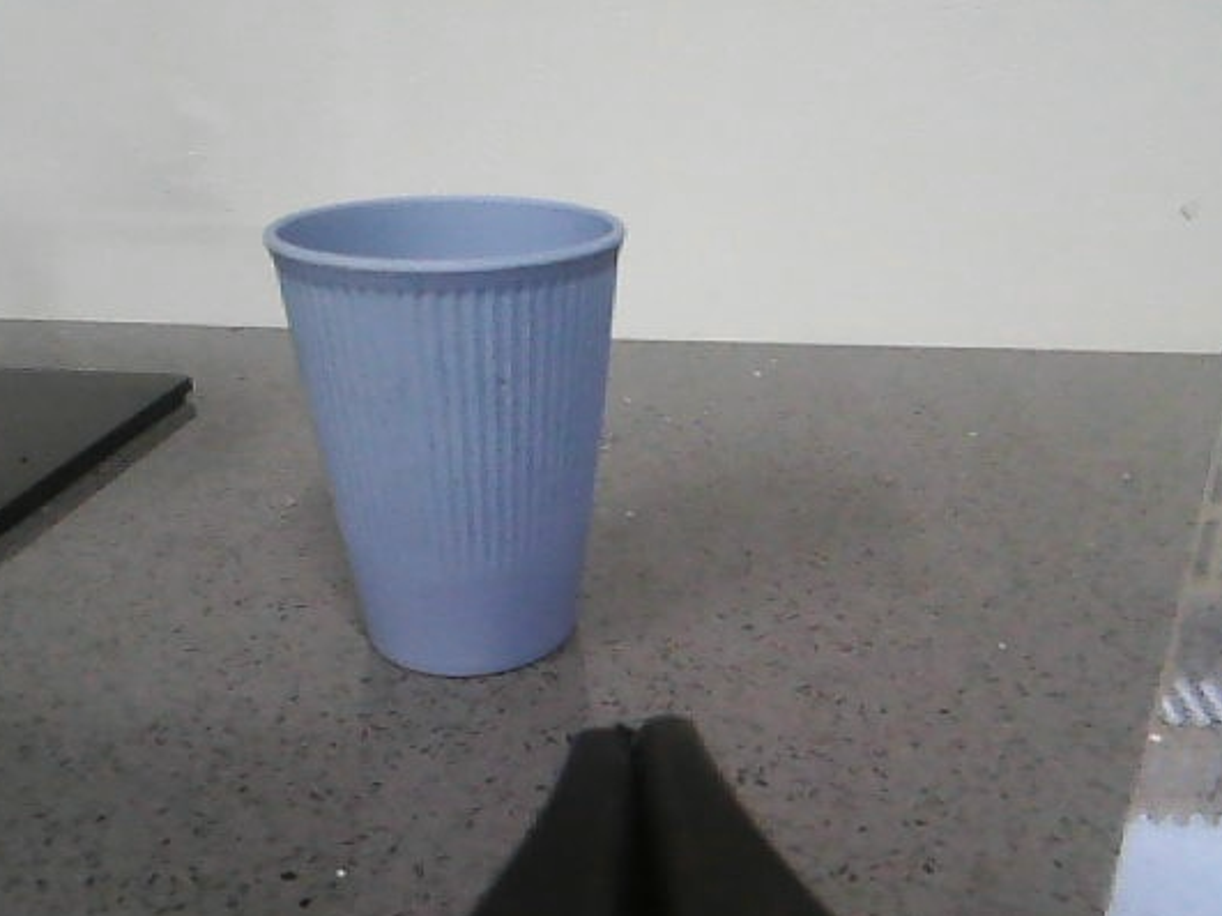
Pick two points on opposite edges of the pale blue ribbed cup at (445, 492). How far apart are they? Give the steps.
Actual size ≈ 12.5 cm
Edges: (445, 199), (445, 675)
Apparent size = 675 - 199 = 476 px
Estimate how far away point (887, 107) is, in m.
0.513
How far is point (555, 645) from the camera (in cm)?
29.2
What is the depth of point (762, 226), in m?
0.541
